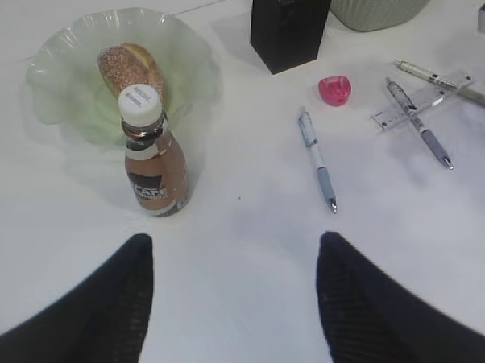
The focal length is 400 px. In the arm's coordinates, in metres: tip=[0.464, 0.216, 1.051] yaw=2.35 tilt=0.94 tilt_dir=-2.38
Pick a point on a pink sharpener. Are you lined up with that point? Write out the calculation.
Pink sharpener: at (335, 88)
Where the gripper would land if lowered straight down: (220, 361)
Gap right in the image ≈ 0.140 m
Gap up in the image ≈ 0.313 m
Image right, in the arm's axes = (cos(yaw), sin(yaw)) = (cos(2.35), sin(2.35)) = (-0.703, 0.711)
Image up, in the arm's axes = (-sin(yaw), cos(yaw)) = (-0.711, -0.703)
Move = gap right × image right + gap up × image up = 0.140 × (-0.703, 0.711) + 0.313 × (-0.711, -0.703) = (-0.321, -0.120) m
Goal = tip + move = (0.464, 0.216) + (-0.321, -0.120) = (0.143, 0.096) m
Length of the move = √((-0.321)² + (-0.120)²) = 0.343 m
Lined up (within 0.02 m)? 0.343 ≥ 0.02, so no
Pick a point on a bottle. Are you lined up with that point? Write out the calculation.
Bottle: at (155, 157)
Where the gripper would land if lowered straight down: (220, 361)
Gap right in the image ≈ -0.062 m
Gap up in the image ≈ 0.147 m
Image right, in the arm's axes = (cos(yaw), sin(yaw)) = (cos(2.35), sin(2.35)) = (-0.703, 0.711)
Image up, in the arm's axes = (-sin(yaw), cos(yaw)) = (-0.711, -0.703)
Move = gap right × image right + gap up × image up = -0.062 × (-0.703, 0.711) + 0.147 × (-0.711, -0.703) = (-0.061, -0.147) m
Goal = tip + move = (0.464, 0.216) + (-0.061, -0.147) = (0.403, 0.069) m
Length of the move = √((-0.061)² + (-0.147)²) = 0.159 m
Lined up (within 0.02 m)? 0.159 ≥ 0.02, so no
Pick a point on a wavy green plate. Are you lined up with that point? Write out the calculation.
Wavy green plate: at (72, 95)
Where the gripper would land if lowered straight down: (220, 361)
Gap right in the image ≈ -0.193 m
Gap up in the image ≈ 0.295 m
Image right, in the arm's axes = (cos(yaw), sin(yaw)) = (cos(2.35), sin(2.35)) = (-0.703, 0.711)
Image up, in the arm's axes = (-sin(yaw), cos(yaw)) = (-0.711, -0.703)
Move = gap right × image right + gap up × image up = -0.193 × (-0.703, 0.711) + 0.295 × (-0.711, -0.703) = (-0.074, -0.345) m
Goal = tip + move = (0.464, 0.216) + (-0.074, -0.345) = (0.390, -0.129) m
Length of the move = √((-0.074)² + (-0.345)²) = 0.353 m
Lined up (within 0.02 m)? 0.353 ≥ 0.02, so no
